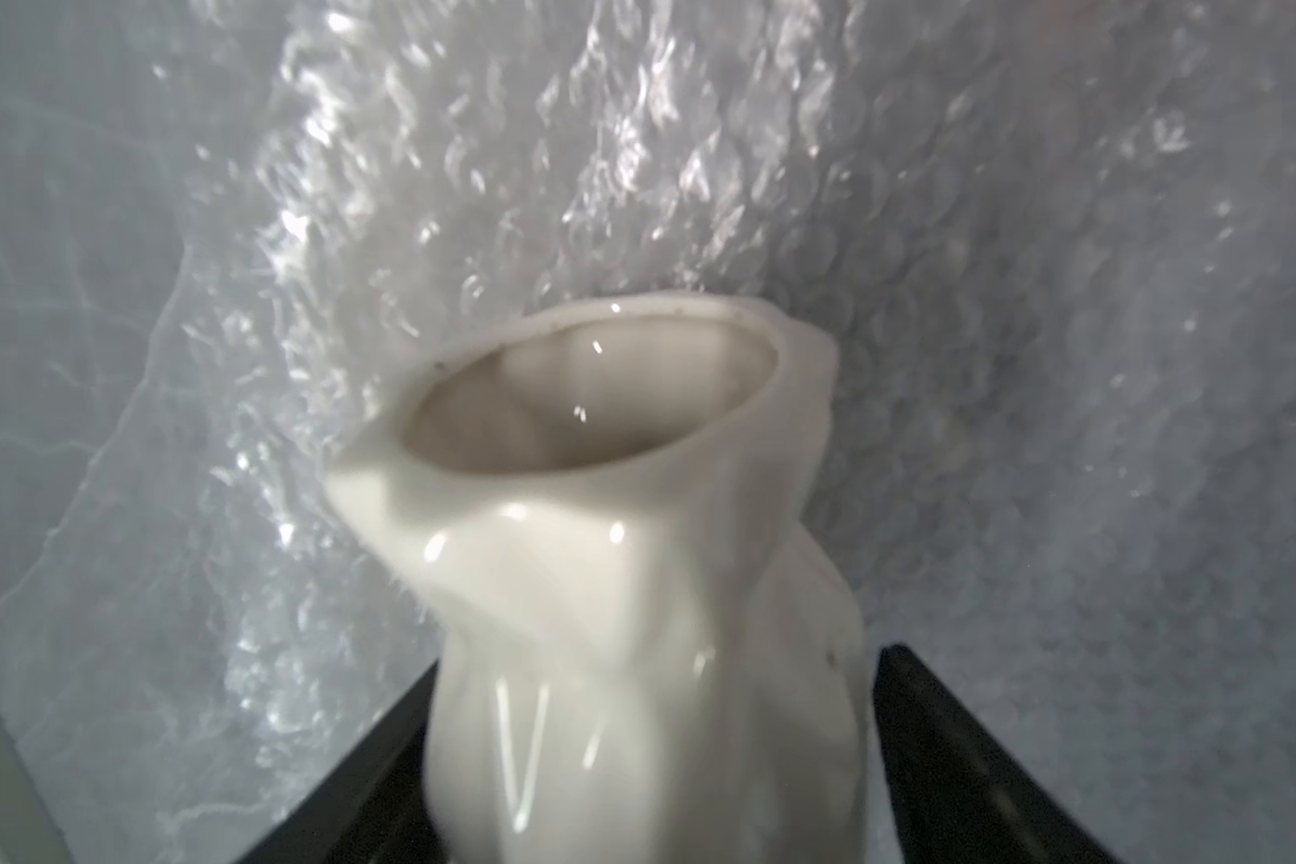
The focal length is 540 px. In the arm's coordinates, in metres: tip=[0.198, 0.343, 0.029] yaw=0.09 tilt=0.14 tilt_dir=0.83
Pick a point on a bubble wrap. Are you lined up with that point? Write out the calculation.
Bubble wrap: at (1032, 133)
Going straight down, the gripper lands at: (653, 592)
Offset right in the image ≈ 0.060 m
Offset up in the image ≈ 0.083 m
Image right, in the arm's axes = (cos(yaw), sin(yaw)) = (cos(0.09), sin(0.09)) = (0.996, 0.090)
Image up, in the arm's axes = (-sin(yaw), cos(yaw)) = (-0.090, 0.996)
Move = offset right · image right + offset up · image up = 0.060 · (0.996, 0.090) + 0.083 · (-0.090, 0.996) = (0.052, 0.088) m
Target = tip + move = (0.198, 0.343) + (0.052, 0.088) = (0.250, 0.431) m
Length of the move = √(0.052² + 0.088²) = 0.102 m
Lined up (within 0.02 m)? 0.102 ≥ 0.02, so no
